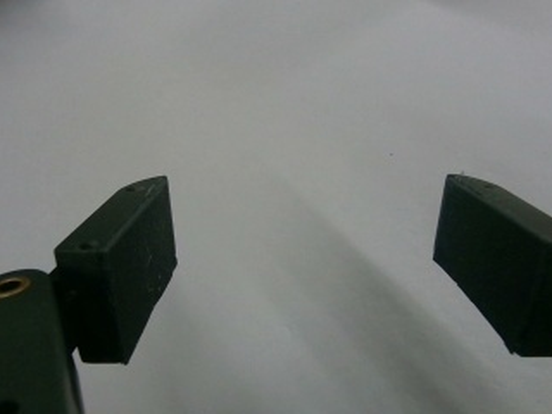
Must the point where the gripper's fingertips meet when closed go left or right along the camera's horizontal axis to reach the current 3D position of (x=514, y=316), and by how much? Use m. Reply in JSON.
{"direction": "right", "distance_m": 0.039}

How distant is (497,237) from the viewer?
0.080m

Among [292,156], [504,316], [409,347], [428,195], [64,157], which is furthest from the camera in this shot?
[64,157]

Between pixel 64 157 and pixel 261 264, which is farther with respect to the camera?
pixel 64 157

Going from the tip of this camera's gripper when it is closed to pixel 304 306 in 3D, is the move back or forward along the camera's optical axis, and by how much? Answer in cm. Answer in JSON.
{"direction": "forward", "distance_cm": 2.6}

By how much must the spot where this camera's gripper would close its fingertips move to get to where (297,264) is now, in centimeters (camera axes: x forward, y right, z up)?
(3.5, -0.1, -1.4)

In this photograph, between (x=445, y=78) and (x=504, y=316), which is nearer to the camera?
(x=504, y=316)

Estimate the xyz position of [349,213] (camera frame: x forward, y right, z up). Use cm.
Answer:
(15.4, 3.0, -0.3)

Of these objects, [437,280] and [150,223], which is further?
[437,280]

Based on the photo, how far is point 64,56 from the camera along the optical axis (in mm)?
272

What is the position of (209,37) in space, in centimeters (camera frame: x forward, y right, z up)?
(24.3, -4.3, 11.0)

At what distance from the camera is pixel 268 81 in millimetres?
207

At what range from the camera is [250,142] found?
187mm

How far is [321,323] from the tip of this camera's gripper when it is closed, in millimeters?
40

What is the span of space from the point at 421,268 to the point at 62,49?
29.1cm

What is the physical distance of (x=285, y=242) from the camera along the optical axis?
154 mm

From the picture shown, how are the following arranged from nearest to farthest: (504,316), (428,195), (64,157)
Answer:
(504,316) < (428,195) < (64,157)

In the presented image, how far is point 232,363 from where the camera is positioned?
13.4cm

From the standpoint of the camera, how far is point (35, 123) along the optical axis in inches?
9.36

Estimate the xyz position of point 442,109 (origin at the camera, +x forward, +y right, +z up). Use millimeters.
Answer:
(171, 76, 45)

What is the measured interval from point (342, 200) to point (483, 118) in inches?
2.88

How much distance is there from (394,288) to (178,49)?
0.202 m

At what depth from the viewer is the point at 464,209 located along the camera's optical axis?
0.090 m

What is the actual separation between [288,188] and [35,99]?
0.654 ft

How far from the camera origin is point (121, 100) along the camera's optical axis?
0.228m

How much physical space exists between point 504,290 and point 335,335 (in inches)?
2.56

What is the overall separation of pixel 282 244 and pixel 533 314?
9.5 cm
